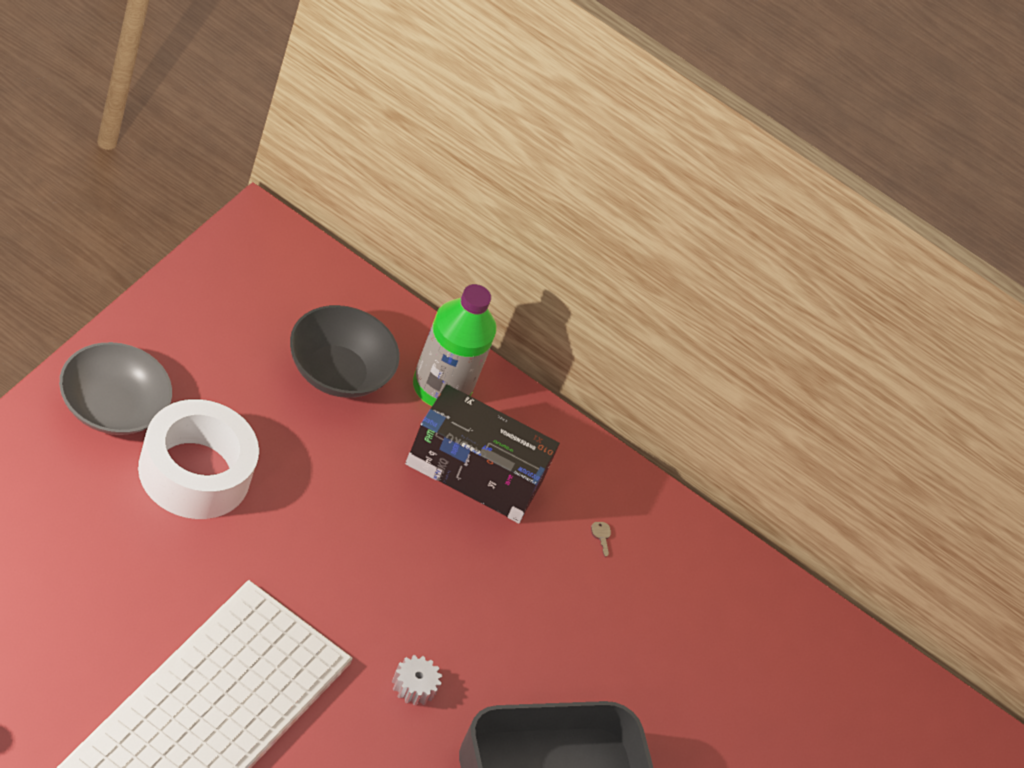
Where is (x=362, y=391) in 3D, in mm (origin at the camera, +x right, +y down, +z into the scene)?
(-155, 8, 2999)

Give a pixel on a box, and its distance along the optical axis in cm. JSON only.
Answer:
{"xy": [482, 453], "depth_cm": 294.7}

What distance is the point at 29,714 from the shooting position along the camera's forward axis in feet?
8.88

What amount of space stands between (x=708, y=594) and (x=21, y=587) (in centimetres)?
70.9

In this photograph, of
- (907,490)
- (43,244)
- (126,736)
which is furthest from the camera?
(43,244)

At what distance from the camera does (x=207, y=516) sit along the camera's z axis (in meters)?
2.89

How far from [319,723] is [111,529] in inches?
11.39

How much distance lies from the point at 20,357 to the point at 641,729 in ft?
4.42

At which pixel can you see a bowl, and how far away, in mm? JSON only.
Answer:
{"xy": [343, 351], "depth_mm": 3070}

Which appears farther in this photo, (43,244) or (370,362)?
(43,244)

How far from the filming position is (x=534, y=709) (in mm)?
2803

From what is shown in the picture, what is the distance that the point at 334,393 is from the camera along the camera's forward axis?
9.833 ft

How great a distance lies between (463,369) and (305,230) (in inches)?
11.06

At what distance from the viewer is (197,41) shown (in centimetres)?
429.4

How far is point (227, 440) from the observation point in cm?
292.8

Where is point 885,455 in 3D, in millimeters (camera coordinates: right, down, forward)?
(376, 72, 2909)

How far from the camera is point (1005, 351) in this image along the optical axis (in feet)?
8.99

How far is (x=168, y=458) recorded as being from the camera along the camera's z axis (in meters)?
2.87

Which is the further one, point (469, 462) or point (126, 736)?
point (469, 462)
